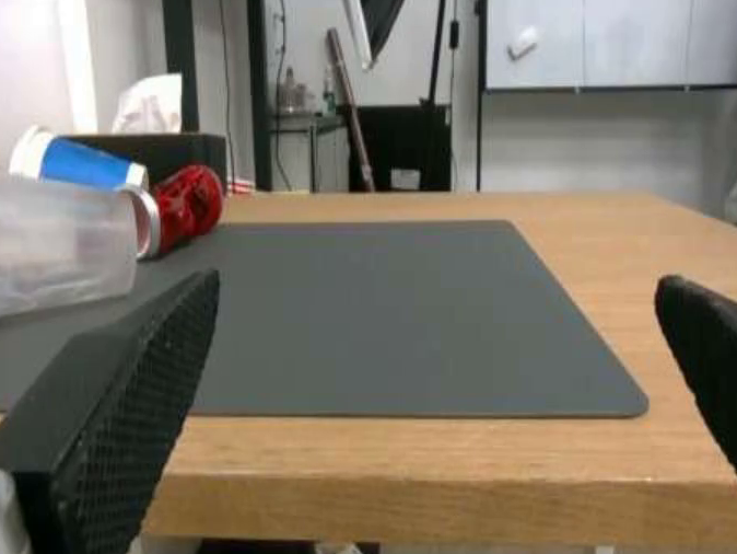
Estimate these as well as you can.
Quick one: depth of the point at x=736, y=136?
[1] 179.9 cm
[2] 273.4 cm
[3] 77.9 cm
[4] 118.4 cm
-> 2
What's the distance from my viewpoint to the point at x=604, y=520?
[1] 19.3 cm
[2] 10.1 cm
[3] 70.9 cm
[4] 37.0 cm
-> 1
Work out how far the point at x=330, y=505 is from the camera's viewpoint.
[1] 20.0 cm
[2] 10.3 cm
-> 1
the point at x=336, y=484 further from lens than the point at x=608, y=142
[1] No
[2] Yes
-> 1
Please report the distance between the lens and the point at x=724, y=382.
[1] 13.5 cm
[2] 9.1 cm
-> 2
